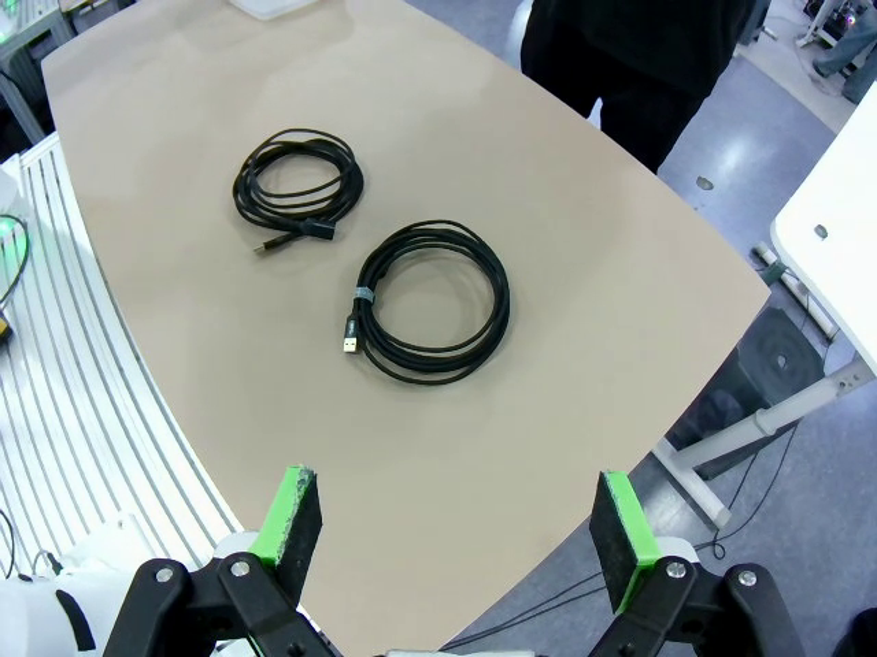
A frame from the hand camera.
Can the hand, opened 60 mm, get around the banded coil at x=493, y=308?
No
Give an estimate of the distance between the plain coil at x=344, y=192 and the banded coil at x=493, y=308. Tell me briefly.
Straight line: 206 mm.
